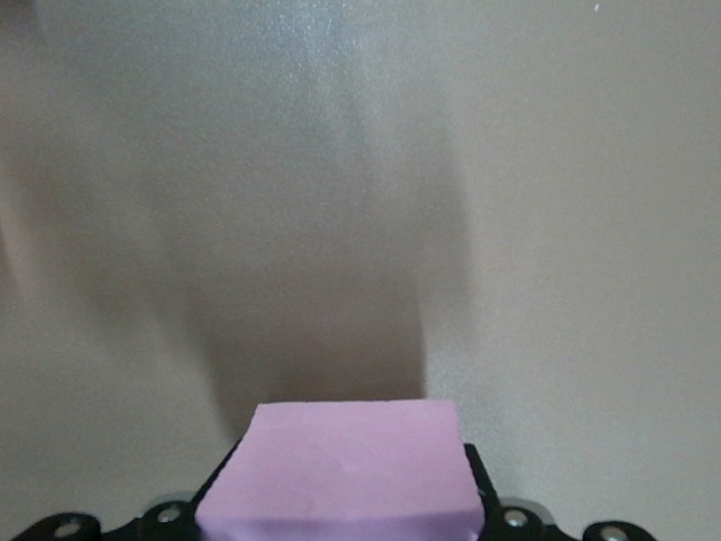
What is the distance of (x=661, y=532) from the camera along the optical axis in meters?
0.21

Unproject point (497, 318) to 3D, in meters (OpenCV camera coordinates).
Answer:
(0.051, 0.018, 0.189)

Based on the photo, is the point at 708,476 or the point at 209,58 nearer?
the point at 209,58

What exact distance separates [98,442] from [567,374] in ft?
0.58

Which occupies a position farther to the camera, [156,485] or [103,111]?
[156,485]

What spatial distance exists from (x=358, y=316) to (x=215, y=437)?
0.07 meters

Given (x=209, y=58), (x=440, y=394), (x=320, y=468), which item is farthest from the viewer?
(x=440, y=394)

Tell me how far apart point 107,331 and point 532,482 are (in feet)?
0.56

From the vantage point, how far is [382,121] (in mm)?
176

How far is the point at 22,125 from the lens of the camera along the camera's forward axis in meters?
0.17

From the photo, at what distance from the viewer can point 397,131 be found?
177 mm

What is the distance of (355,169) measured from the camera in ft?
0.58

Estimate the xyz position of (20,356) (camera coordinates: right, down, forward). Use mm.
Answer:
(-117, 30, 184)

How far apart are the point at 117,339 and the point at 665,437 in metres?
0.21

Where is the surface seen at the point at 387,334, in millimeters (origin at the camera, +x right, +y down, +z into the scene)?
(10, 23, 188)

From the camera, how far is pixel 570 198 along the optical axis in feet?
0.60

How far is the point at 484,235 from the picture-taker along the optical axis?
0.18 m

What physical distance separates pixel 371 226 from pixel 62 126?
105mm

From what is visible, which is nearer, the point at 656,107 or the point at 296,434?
the point at 296,434

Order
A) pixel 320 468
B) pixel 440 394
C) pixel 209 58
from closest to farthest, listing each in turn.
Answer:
1. pixel 320 468
2. pixel 209 58
3. pixel 440 394

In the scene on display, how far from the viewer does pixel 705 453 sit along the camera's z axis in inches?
7.98

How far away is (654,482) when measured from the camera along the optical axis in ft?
0.67

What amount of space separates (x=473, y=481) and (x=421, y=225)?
9.1 cm
